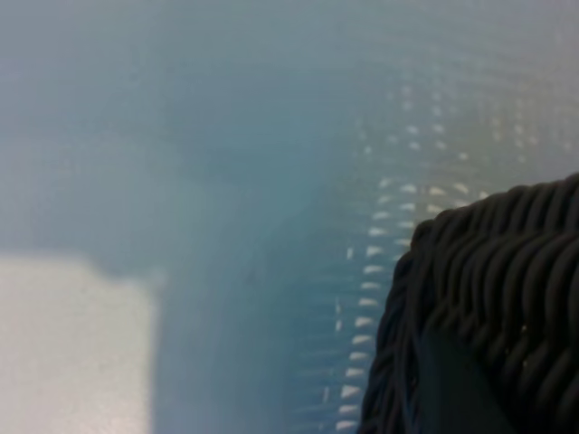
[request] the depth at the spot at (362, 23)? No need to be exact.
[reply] 25 cm or so.
